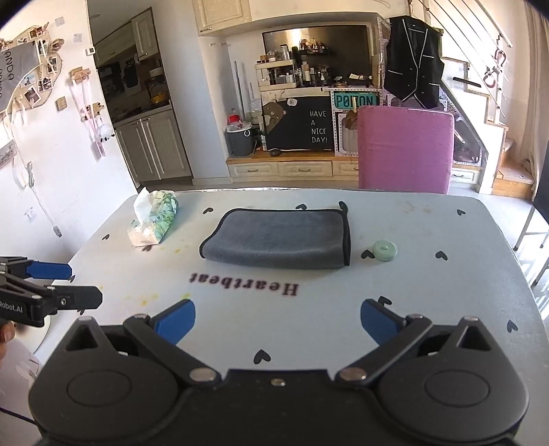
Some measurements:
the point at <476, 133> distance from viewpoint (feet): 5.0
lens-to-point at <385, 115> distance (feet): 5.0
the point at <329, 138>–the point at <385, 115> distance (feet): 1.9
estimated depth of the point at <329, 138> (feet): 6.6
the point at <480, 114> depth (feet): 4.6
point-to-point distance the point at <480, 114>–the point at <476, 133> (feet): 0.6
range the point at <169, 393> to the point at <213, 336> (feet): 1.2
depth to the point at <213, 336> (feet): 1.2
